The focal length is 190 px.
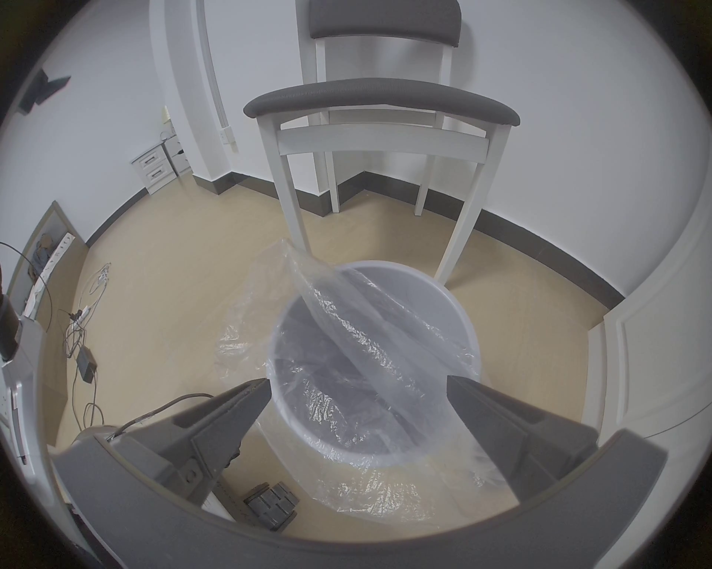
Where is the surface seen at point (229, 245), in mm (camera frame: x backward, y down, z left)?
(-667, -160, 501)

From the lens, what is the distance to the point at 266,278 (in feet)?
1.832

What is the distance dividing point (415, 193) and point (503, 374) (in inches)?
27.52

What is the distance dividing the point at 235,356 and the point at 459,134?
631mm

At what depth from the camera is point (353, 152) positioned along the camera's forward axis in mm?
674

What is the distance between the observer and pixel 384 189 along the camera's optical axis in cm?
79.2

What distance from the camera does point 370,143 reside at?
231 millimetres

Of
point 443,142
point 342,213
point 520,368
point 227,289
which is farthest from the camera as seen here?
point 342,213

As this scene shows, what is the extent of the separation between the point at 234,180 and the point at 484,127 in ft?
4.342

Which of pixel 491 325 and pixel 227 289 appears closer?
pixel 491 325

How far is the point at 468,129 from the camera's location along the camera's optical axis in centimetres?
44.2

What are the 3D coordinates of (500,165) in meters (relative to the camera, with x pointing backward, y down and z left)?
(-0.459, -0.386, -0.462)

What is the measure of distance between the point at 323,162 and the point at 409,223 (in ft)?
1.253

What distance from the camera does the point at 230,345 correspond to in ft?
1.424

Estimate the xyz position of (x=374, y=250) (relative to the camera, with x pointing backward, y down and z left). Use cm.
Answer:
(-61.2, -11.5, -5.9)

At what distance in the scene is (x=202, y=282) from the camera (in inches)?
22.18

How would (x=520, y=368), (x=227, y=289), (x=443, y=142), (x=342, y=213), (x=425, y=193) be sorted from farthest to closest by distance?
(x=342, y=213)
(x=425, y=193)
(x=227, y=289)
(x=520, y=368)
(x=443, y=142)

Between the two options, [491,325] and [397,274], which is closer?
[397,274]

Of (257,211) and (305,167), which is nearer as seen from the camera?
(305,167)

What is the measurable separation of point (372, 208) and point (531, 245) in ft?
2.107

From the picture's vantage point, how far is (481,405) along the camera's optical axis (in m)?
0.062

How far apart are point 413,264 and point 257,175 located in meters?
0.867

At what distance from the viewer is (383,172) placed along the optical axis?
742mm
